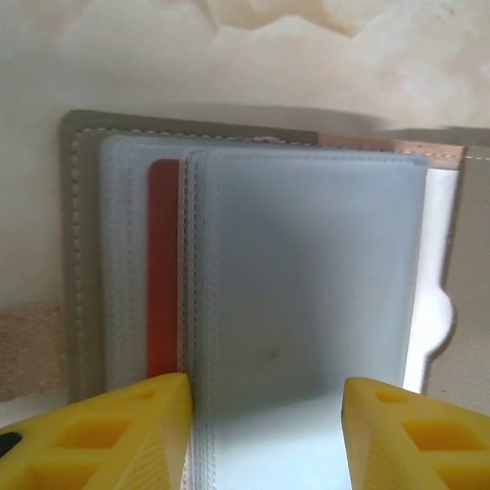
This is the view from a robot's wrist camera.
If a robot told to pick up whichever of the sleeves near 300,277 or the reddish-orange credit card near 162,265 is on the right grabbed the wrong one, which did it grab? The reddish-orange credit card
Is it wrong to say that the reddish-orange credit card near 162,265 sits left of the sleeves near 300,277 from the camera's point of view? No
